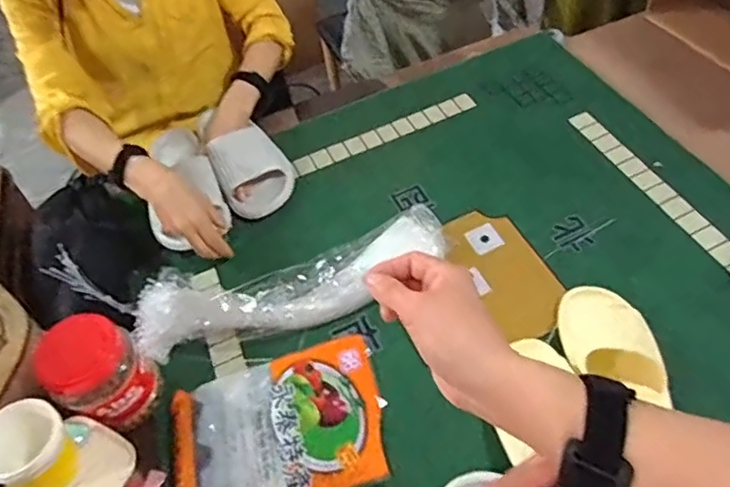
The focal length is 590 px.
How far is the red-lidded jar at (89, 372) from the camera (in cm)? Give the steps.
Endpoints: (39, 339), (158, 398)
Real size ≈ 15.1 cm
Apparent size = √((158 - 39)² + (398 - 339)²) = 133 px
Distance = focal length × real size / apparent size = 590 × 15.1 / 133 = 67.0 cm
